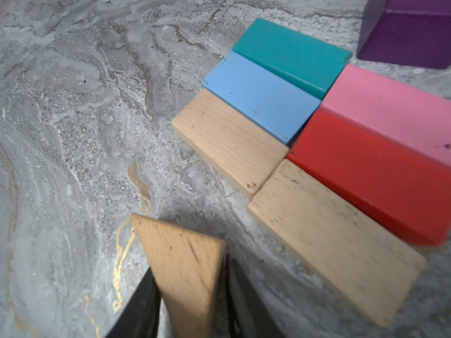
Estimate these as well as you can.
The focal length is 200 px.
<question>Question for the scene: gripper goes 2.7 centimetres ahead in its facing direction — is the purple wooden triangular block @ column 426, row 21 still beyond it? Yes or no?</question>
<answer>Yes</answer>
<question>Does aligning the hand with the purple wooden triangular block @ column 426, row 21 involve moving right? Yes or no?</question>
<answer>Yes</answer>
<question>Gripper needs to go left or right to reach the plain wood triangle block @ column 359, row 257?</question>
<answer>Right</answer>
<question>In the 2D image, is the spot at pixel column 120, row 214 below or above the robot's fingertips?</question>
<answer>Above</answer>
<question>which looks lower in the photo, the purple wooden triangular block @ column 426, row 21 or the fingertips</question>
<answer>The fingertips</answer>
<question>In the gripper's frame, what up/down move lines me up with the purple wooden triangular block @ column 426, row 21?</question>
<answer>9.8 centimetres up</answer>
